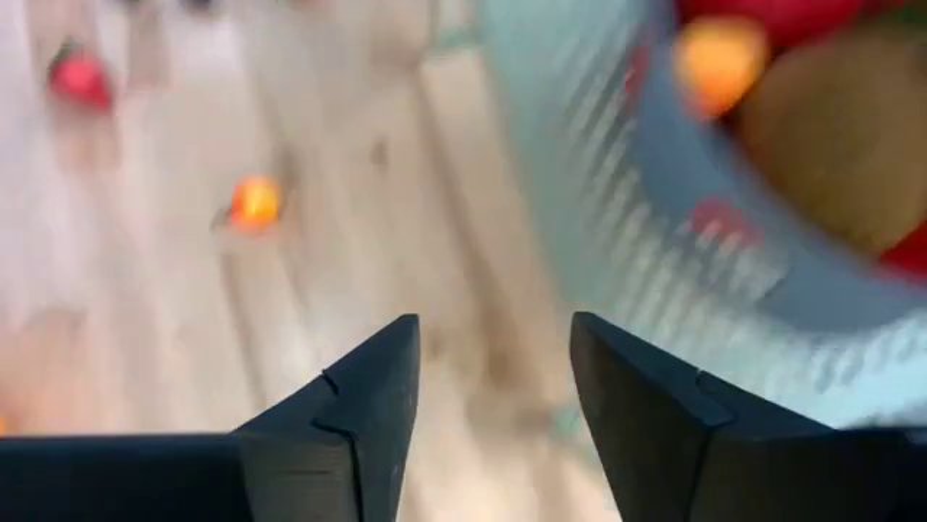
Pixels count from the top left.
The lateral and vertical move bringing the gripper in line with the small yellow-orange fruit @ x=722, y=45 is 0.075 m right and 0.067 m up.
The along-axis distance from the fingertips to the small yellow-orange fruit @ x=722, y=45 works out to 0.073 m.
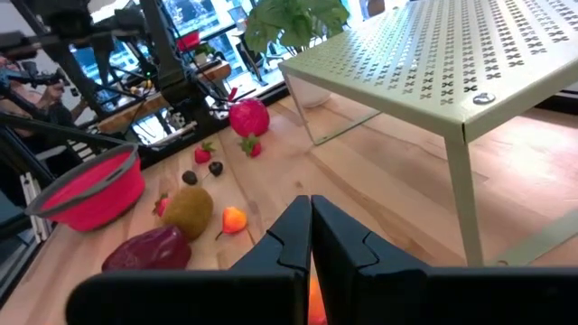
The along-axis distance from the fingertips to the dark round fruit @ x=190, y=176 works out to 0.373 m.
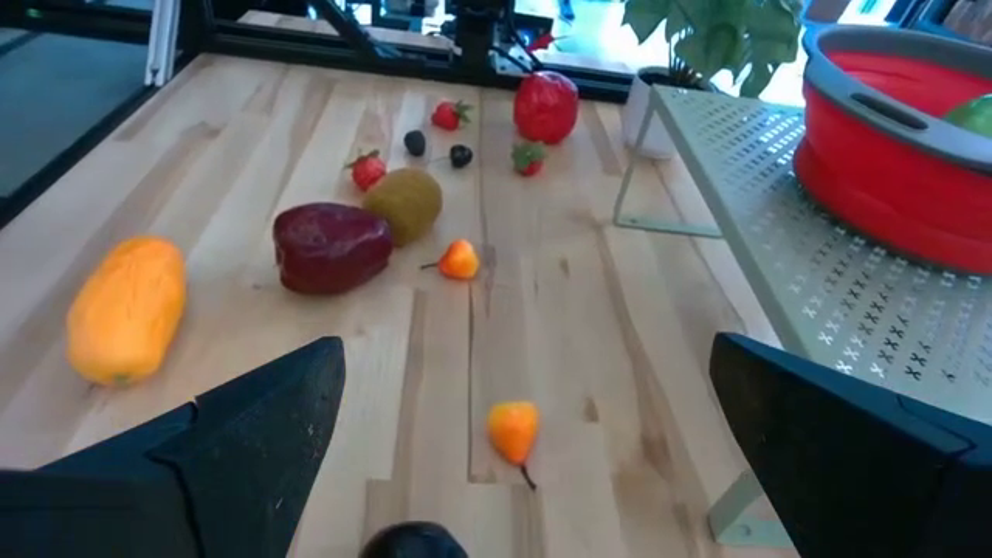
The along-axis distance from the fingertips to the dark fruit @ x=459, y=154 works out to 0.446 m.
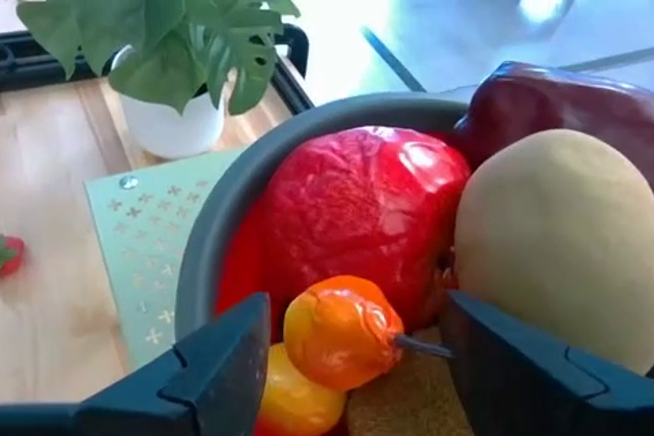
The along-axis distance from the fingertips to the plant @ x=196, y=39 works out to 0.204 m.
